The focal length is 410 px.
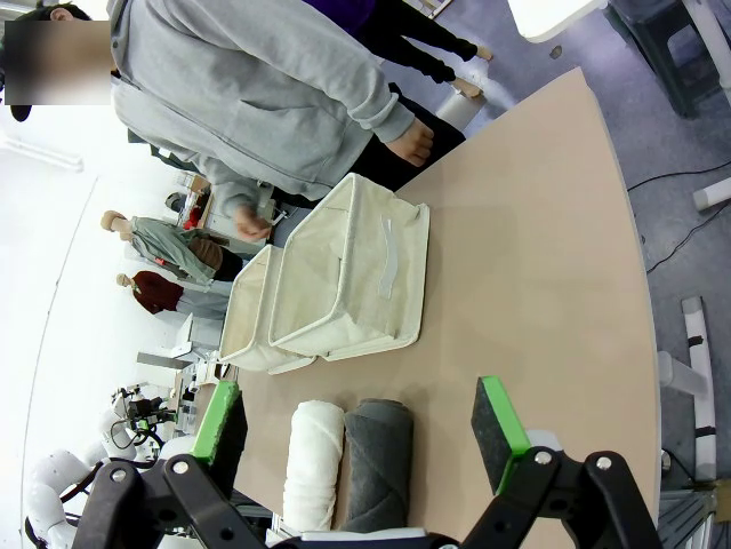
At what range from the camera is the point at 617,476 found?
8.2 cm

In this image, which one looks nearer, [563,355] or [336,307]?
[563,355]

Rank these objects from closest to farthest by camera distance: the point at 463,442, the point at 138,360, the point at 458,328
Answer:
the point at 463,442
the point at 458,328
the point at 138,360

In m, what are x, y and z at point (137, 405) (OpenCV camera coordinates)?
(-0.644, 0.344, 1.008)

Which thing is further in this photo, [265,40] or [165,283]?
[165,283]

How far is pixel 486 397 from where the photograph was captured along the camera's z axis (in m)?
0.123

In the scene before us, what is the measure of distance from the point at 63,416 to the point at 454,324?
16.567 ft

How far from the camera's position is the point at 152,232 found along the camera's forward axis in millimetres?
2674

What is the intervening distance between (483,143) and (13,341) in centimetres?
531.5

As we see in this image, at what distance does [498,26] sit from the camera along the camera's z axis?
191.5 centimetres

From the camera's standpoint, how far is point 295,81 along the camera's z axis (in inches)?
23.34

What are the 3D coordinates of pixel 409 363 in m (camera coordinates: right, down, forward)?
(0.058, 0.109, 0.556)

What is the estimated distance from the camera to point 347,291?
502mm

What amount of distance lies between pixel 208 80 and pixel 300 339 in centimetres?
41.6

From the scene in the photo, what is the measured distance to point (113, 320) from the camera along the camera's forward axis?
4738mm

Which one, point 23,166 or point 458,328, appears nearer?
point 458,328

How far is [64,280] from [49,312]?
507 mm

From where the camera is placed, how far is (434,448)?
0.463 m

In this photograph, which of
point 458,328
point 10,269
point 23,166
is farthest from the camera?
point 23,166

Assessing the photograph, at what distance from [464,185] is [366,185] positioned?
0.138 m

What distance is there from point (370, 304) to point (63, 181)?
20.772 ft

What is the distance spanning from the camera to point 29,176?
4.350 meters

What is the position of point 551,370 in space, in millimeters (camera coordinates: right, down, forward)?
(177, 83, 365)
